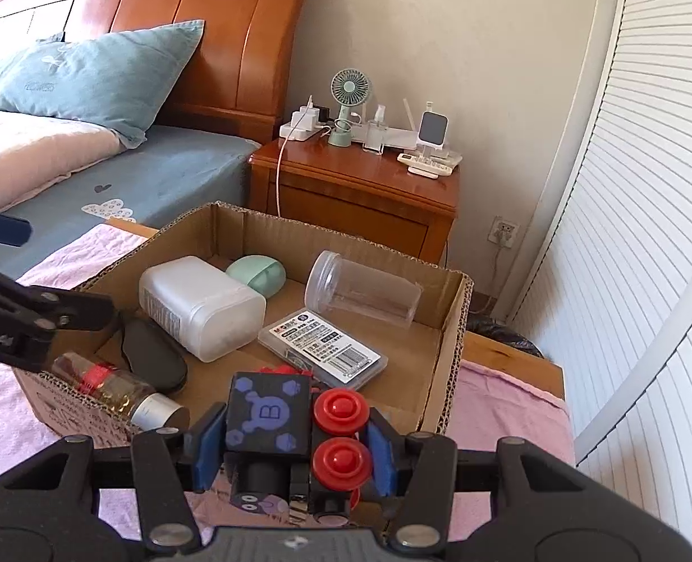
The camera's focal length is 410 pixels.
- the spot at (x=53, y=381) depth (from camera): 17.6 centimeters
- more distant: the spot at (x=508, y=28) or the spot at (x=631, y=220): the spot at (x=508, y=28)
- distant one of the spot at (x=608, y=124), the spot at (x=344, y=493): the spot at (x=608, y=124)
